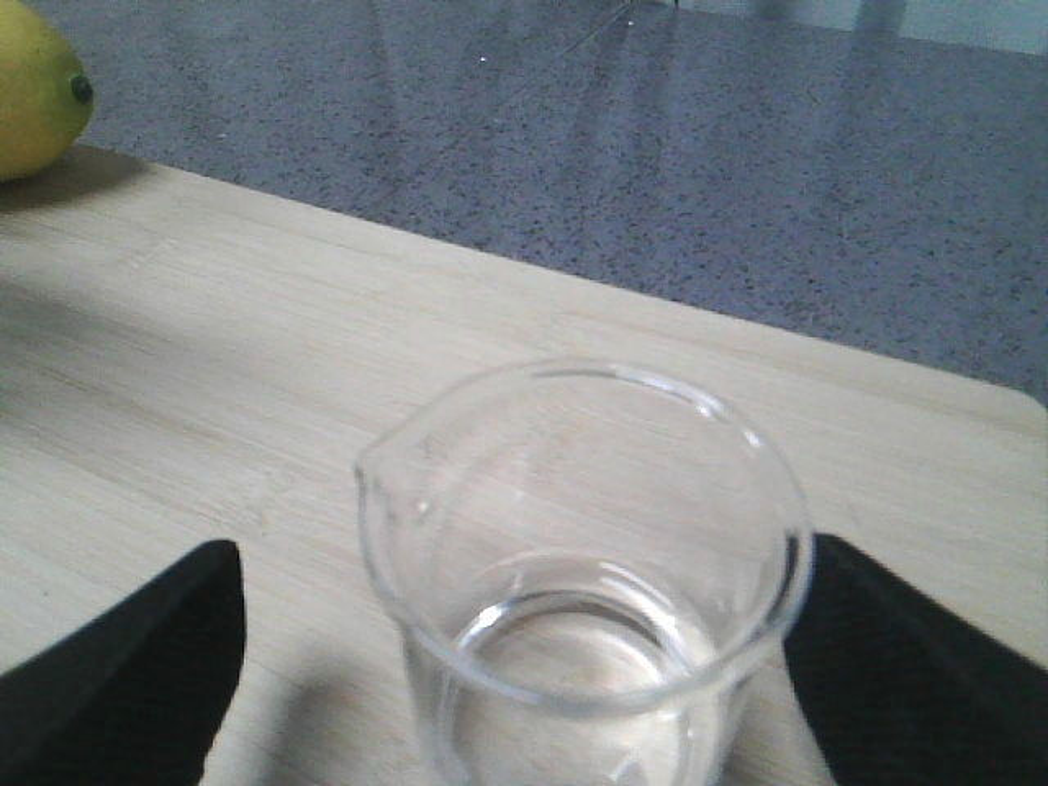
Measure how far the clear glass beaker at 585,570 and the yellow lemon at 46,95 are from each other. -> roughly 22.2cm
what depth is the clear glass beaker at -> roughly 15.2cm
